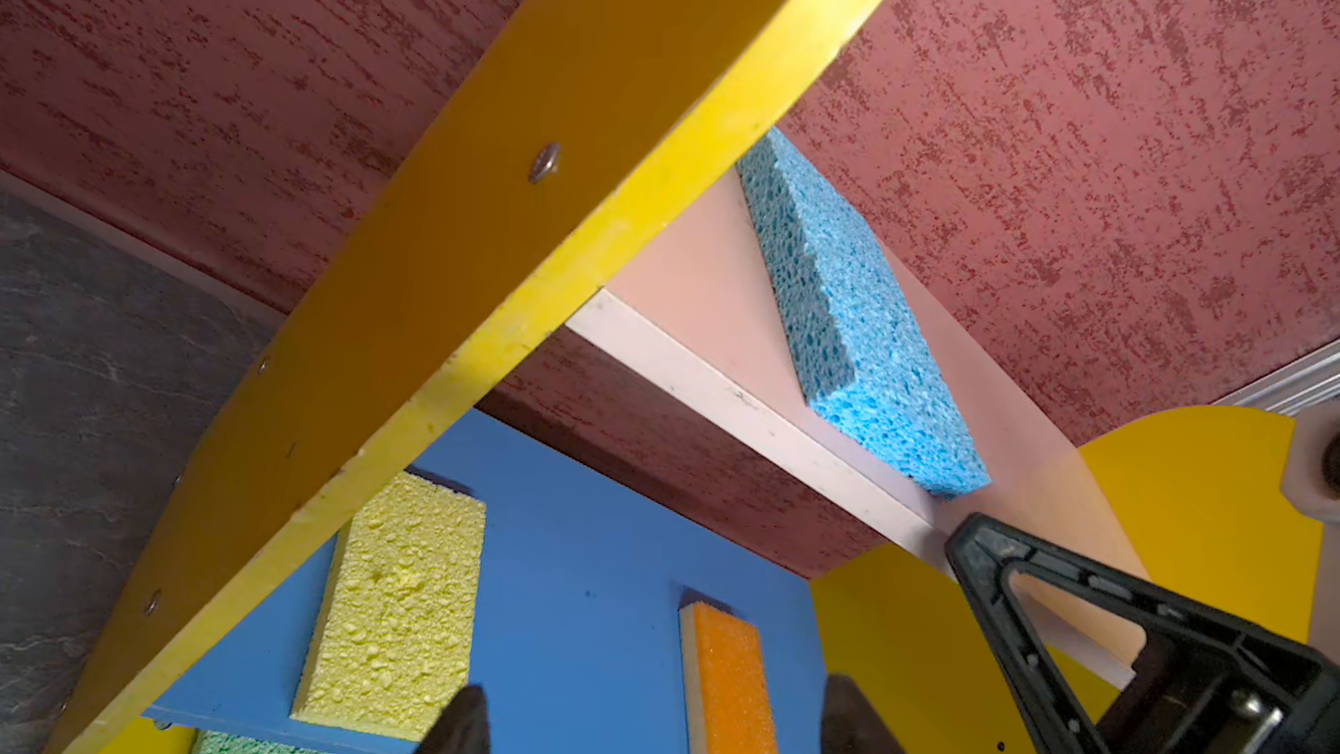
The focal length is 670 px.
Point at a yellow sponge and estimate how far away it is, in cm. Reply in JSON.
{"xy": [387, 662], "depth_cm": 31.6}
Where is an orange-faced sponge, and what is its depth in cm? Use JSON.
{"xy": [726, 691], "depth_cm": 45.6}
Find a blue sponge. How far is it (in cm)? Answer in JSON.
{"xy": [858, 347], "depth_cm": 17.9}
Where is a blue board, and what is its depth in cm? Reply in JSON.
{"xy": [593, 558], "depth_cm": 46.1}
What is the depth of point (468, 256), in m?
0.166
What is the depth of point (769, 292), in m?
0.197
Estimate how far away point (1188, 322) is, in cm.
65.3
